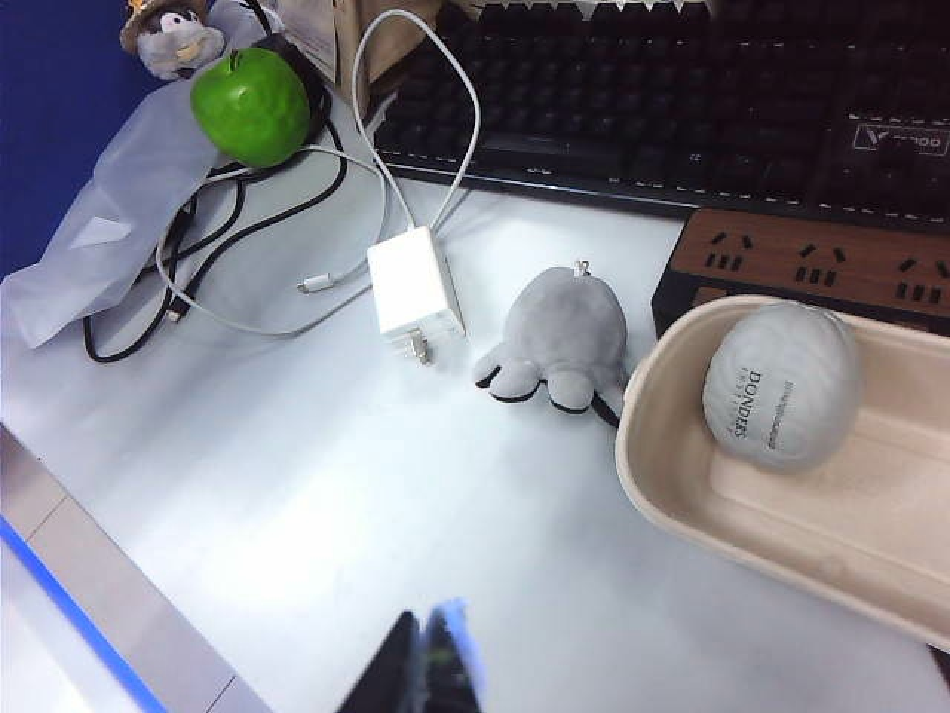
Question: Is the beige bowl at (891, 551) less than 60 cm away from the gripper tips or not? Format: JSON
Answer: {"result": true}

